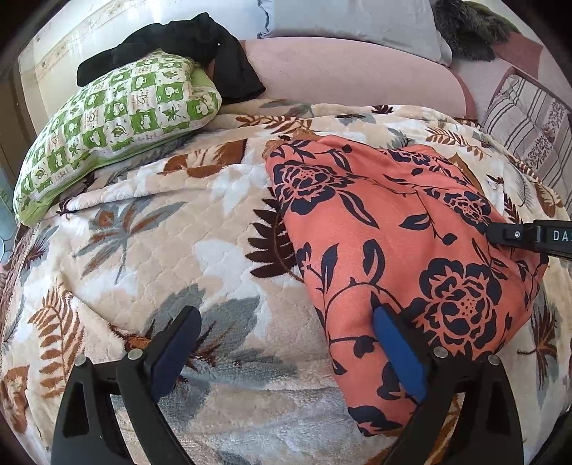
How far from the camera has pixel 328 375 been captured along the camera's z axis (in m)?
0.116

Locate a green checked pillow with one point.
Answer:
(107,125)

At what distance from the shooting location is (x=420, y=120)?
1.262 ft

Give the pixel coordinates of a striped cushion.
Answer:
(526,122)

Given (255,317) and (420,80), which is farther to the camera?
(420,80)

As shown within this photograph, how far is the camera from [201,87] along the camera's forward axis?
0.997ft

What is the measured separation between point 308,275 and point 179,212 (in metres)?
0.169

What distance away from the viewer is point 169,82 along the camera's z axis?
236 mm

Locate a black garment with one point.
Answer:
(186,39)

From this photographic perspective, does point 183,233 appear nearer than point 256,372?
No

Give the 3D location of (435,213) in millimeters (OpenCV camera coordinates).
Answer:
(119, -26, 142)

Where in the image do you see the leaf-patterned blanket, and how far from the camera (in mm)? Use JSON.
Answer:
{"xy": [160, 221], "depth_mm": 218}

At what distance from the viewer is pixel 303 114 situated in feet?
1.279

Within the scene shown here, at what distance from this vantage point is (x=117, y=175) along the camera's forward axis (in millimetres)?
277

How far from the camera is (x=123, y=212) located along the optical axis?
234 mm

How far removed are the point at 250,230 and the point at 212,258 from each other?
4.6 centimetres

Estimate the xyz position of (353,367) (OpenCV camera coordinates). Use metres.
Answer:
(0.035, 0.061, 0.095)

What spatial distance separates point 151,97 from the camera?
234mm

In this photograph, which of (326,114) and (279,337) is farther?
(326,114)

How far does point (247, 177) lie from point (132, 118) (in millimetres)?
225

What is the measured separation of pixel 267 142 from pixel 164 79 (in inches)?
8.76

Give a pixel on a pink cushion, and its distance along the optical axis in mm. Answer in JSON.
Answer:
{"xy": [350, 75], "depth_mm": 360}
